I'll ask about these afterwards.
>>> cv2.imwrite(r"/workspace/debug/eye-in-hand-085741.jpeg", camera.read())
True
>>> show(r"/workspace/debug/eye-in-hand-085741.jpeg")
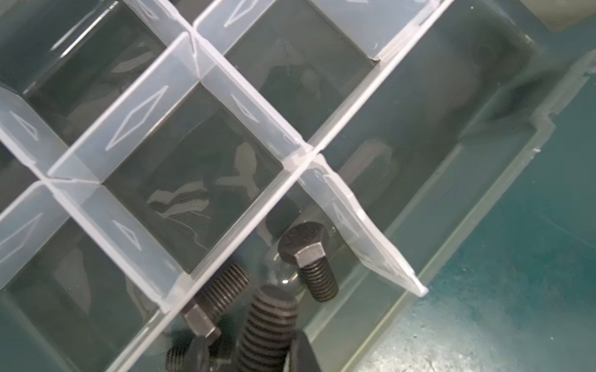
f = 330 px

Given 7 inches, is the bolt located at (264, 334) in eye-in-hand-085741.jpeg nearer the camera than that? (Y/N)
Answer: Y
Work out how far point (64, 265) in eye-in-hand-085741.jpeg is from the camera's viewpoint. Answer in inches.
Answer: 5.9 inches
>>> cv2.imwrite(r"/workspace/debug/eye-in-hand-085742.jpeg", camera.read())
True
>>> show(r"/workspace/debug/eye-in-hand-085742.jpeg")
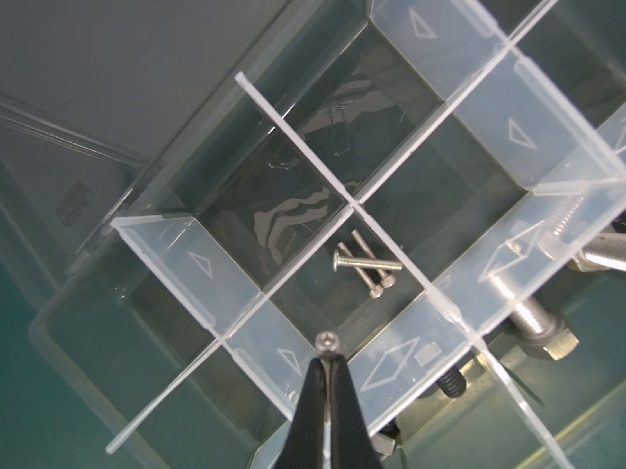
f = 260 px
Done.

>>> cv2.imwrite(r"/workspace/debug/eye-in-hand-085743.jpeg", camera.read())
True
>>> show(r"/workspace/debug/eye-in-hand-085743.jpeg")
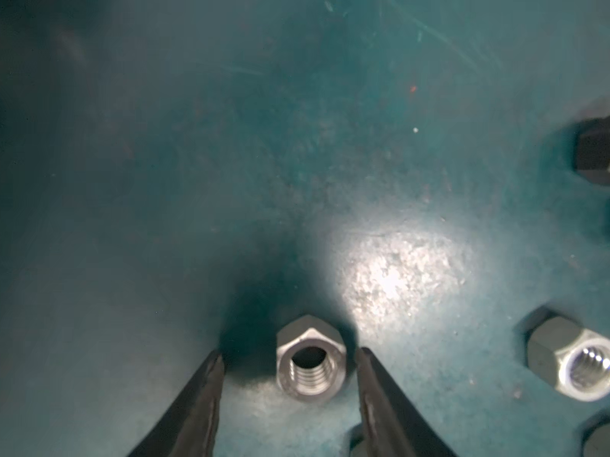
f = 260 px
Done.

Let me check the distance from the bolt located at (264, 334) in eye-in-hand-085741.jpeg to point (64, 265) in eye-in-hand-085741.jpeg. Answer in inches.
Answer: 5.2 inches
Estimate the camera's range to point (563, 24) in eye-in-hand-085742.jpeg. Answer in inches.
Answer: 4.8 inches
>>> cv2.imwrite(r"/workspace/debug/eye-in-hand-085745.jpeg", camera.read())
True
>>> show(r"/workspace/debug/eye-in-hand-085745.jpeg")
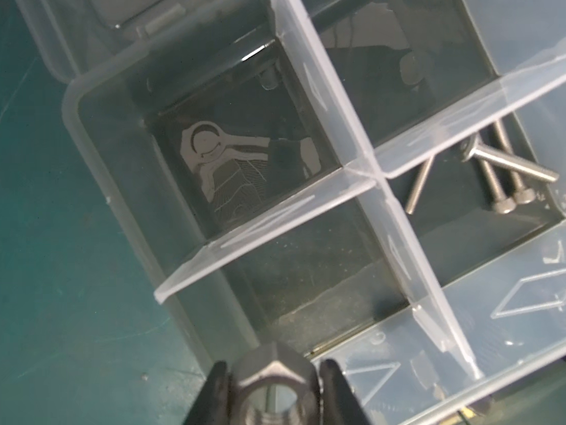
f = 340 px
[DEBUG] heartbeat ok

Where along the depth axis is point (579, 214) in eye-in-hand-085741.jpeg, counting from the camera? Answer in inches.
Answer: 8.2 inches
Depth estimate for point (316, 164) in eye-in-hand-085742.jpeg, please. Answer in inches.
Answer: 3.8 inches
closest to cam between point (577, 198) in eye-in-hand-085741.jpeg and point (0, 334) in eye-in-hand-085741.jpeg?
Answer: point (0, 334) in eye-in-hand-085741.jpeg
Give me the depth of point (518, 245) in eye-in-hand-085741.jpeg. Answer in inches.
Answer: 7.9 inches
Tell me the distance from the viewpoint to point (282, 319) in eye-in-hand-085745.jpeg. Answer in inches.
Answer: 6.2 inches
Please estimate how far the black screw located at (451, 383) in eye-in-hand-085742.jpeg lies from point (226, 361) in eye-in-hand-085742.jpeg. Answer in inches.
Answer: 5.1 inches
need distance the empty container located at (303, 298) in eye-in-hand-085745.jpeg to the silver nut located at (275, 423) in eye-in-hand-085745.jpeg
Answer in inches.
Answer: 2.7 inches
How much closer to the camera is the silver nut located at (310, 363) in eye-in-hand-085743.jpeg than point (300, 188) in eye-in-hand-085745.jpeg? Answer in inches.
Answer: 2.0 inches
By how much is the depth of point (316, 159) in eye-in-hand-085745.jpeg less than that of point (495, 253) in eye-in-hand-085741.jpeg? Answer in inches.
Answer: 2.0 inches
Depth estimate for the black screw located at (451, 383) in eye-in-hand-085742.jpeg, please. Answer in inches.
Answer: 5.4 inches
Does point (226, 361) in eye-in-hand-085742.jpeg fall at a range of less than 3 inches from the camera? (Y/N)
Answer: N
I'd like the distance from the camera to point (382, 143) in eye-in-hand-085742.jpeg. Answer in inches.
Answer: 5.5 inches
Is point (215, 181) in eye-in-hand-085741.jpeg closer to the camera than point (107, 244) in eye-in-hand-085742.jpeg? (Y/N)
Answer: N
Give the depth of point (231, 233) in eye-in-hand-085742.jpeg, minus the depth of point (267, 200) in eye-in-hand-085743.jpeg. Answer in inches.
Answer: 2.8 inches
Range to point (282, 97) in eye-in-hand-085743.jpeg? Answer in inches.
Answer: 3.2 inches
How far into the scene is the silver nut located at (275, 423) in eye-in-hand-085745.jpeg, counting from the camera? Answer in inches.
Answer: 3.4 inches
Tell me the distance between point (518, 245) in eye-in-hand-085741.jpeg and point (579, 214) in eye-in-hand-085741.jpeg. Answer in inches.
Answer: 1.5 inches
